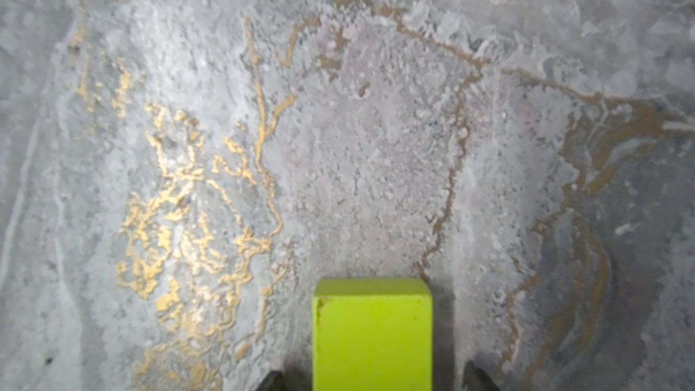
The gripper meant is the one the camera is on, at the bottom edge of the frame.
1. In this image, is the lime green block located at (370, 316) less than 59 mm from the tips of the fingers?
Yes.
